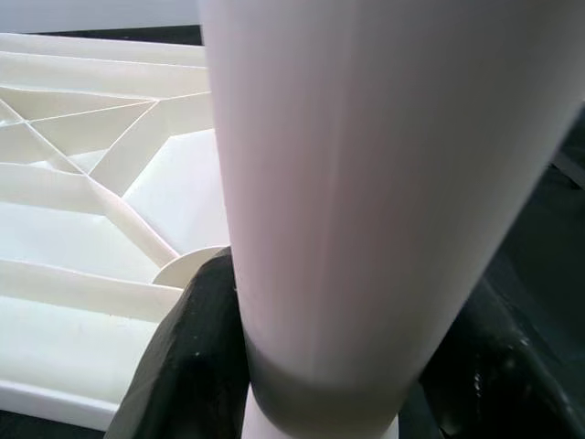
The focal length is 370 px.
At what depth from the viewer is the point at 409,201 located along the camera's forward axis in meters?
0.048

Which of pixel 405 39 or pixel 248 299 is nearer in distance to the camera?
pixel 405 39

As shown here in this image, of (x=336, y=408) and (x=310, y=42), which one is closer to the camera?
(x=310, y=42)

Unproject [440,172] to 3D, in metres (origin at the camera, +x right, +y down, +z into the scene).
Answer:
(0.018, -0.005, 0.046)

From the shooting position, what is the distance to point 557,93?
4.2 cm

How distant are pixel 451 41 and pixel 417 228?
0.024 meters

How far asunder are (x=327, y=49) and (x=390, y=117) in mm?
10

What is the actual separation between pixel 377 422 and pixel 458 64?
63 millimetres

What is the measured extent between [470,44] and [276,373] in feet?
0.176

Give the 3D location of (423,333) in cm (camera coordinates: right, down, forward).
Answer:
(2.0, 1.8, 5.5)

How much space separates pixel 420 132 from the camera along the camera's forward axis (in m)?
0.042

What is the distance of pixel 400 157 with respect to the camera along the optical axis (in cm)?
4.5

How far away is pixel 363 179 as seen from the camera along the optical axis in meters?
0.047

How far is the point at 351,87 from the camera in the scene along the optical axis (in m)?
0.040

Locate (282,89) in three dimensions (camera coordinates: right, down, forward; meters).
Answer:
(-0.001, -0.015, 0.043)

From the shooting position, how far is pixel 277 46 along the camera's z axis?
4.0cm

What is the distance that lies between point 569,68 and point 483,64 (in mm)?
10

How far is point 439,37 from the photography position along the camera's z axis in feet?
0.119

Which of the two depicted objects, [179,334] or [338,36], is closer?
[338,36]

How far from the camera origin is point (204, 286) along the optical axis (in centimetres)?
6.6

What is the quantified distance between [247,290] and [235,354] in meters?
0.012
